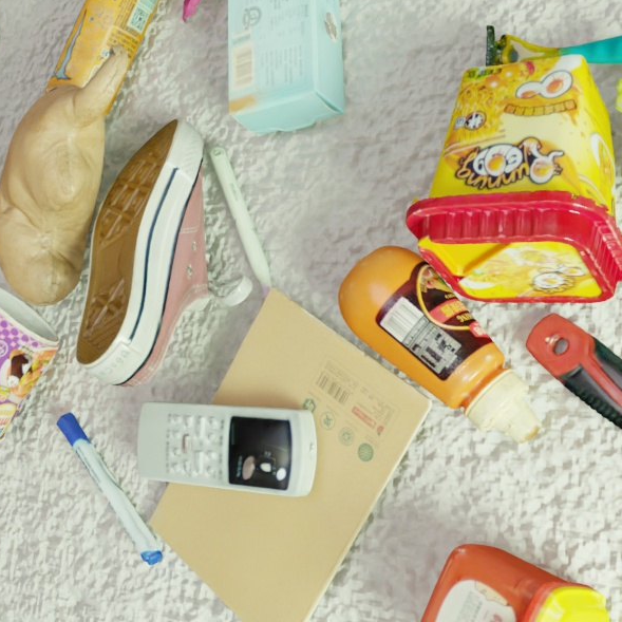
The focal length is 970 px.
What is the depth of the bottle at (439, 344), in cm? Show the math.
Opposite edges: (355, 263), (531, 439)
True size parallel to the image plane: about 15.7 cm
Apparent size = sqrt((531 - 355)^2 + (439 - 263)^2) = 249 px
Depth = focal length * true size / apparent size = 970 * 15.7 / 249 = 61.2 cm
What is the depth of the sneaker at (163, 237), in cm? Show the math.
Opposite edges: (154, 135), (152, 376)
True size parallel to the image plane: about 18.1 cm
Apparent size = sqrt((154 - 152)^2 + (376 - 135)^2) = 241 px
Depth = focal length * true size / apparent size = 970 * 18.1 / 241 = 72.9 cm
